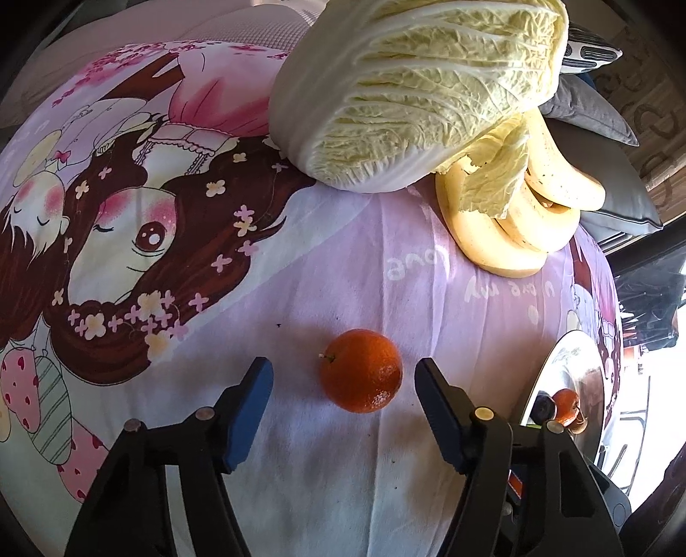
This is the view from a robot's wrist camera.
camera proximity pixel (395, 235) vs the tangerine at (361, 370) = the tangerine at (361, 370)
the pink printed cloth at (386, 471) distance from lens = 127 millimeters
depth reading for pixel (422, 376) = 108 millimeters
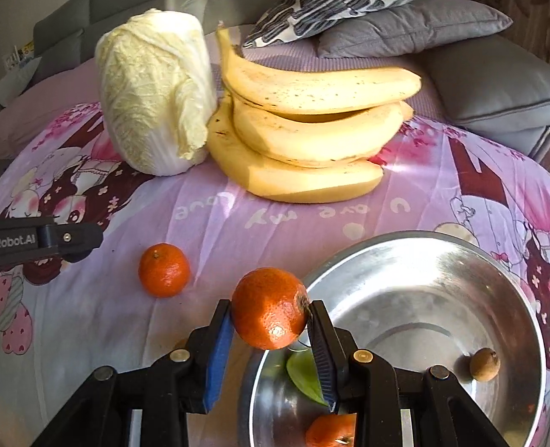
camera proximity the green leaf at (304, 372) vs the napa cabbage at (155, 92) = the green leaf
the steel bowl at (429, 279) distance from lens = 175 millimeters
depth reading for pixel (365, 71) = 182 millimeters
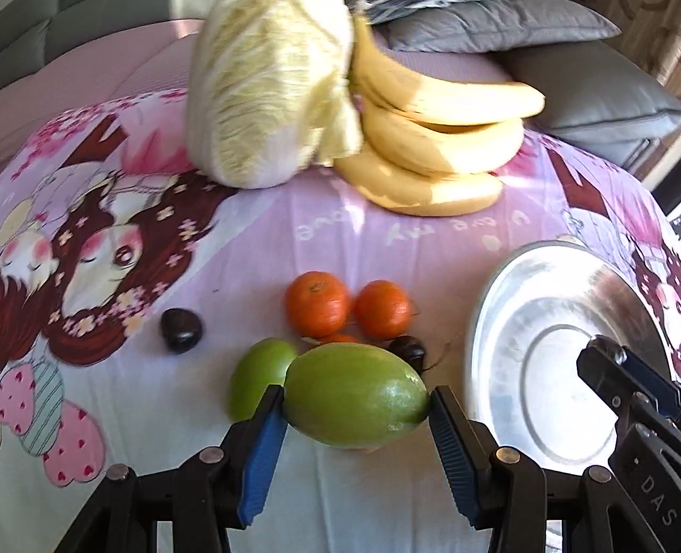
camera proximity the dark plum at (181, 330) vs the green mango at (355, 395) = the green mango
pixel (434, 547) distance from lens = 136 millimeters
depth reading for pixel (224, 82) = 159 millimeters
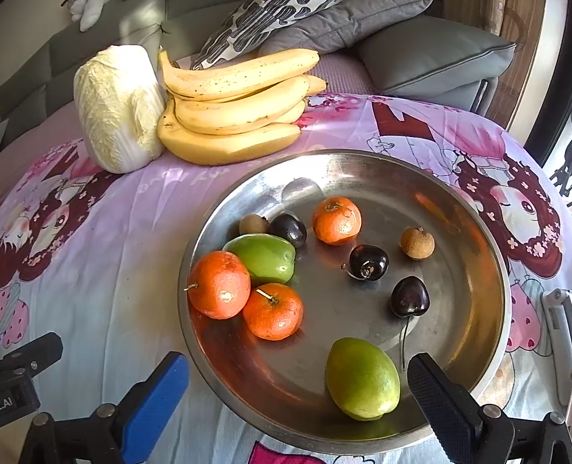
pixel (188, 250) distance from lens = 180 millimeters
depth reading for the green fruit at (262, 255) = 174 millimeters
